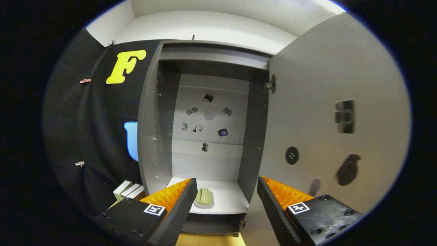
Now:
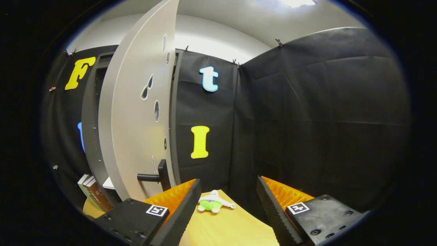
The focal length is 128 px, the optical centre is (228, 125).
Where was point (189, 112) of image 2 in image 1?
hidden
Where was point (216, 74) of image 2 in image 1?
hidden
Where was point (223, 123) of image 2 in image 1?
hidden
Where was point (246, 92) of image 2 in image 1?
hidden
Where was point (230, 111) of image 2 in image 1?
hidden
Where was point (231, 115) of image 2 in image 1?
hidden
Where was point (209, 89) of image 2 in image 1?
hidden
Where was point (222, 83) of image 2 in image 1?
hidden
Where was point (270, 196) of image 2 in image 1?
on the gripper
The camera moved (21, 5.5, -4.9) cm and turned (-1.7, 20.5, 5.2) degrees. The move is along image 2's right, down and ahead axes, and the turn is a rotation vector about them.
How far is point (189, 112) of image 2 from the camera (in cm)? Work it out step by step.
Same point in image 1: hidden, so can't triangulate
Depth ≈ 108.0 cm
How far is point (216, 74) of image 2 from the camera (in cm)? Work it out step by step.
Same point in image 1: hidden, so can't triangulate
Depth ≈ 119.0 cm
